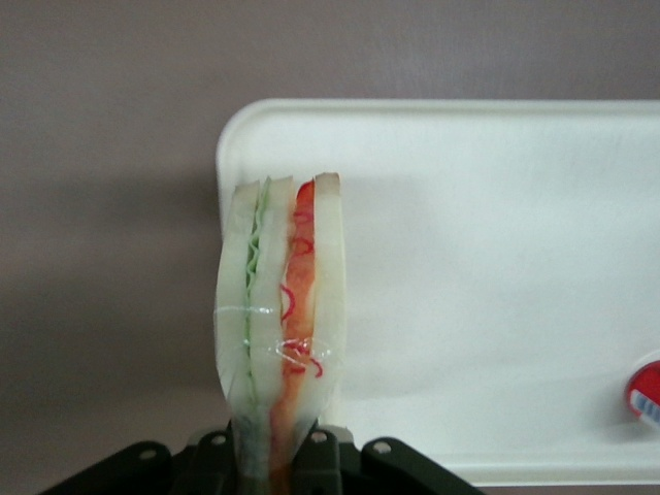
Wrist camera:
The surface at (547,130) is 0.0 centimetres above the tabletop.
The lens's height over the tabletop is 24.5 centimetres.
